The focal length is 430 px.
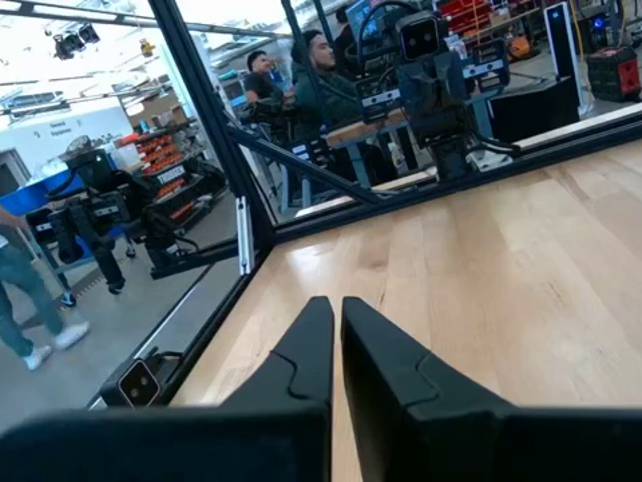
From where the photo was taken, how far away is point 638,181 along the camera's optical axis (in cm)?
52.5

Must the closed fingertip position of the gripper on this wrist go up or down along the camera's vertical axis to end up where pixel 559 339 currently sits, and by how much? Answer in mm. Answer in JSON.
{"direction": "down", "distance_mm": 57}

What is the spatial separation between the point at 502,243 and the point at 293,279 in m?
0.286

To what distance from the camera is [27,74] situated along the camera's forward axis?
4.795 metres

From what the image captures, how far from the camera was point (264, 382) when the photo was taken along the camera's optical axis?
0.209ft

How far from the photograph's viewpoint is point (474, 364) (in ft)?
1.136

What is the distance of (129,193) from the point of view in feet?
2.907

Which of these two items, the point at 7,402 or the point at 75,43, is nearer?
the point at 7,402

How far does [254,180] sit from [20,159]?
5339 millimetres

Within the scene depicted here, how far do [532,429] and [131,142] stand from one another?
5347 millimetres

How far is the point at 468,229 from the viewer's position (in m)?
0.574

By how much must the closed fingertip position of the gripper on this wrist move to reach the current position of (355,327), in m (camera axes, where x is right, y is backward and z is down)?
(0.003, 0.017, 0.000)

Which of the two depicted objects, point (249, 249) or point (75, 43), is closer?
point (249, 249)

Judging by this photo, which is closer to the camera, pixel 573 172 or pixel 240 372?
pixel 240 372

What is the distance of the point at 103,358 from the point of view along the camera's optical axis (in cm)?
265.8

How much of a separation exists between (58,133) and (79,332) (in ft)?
9.658

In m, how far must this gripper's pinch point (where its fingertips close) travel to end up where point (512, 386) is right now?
0.256

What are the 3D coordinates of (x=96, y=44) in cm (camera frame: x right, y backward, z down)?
(-272.0, -504.7, -237.8)

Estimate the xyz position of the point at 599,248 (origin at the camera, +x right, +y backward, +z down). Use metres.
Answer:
(0.269, -0.429, 0.007)

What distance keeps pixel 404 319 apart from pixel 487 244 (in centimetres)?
15.5

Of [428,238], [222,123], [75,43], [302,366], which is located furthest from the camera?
[75,43]

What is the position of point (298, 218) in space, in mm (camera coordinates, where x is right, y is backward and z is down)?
(-45, -845, -43)

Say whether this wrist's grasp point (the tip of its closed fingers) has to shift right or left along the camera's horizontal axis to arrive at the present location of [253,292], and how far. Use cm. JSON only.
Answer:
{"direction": "left", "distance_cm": 10.7}

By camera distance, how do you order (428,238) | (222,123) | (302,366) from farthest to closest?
(222,123)
(428,238)
(302,366)

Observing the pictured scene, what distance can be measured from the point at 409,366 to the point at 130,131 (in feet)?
19.048

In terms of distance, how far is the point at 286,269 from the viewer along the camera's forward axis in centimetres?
67.9

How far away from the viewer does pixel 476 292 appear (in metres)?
0.435
